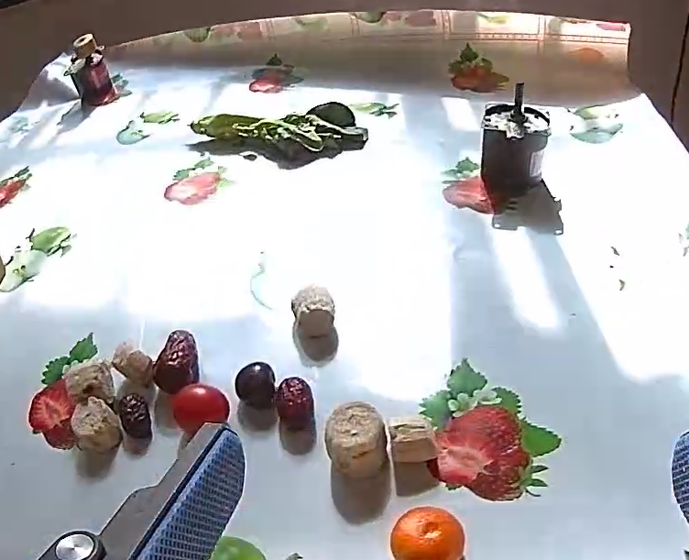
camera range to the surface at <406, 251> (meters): 0.418
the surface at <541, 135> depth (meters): 0.441
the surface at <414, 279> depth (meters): 0.393
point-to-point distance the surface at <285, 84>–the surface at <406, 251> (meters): 0.383
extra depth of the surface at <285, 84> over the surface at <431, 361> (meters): 0.363
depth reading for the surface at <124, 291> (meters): 0.414
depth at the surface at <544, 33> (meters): 0.629
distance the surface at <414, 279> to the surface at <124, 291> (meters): 0.222
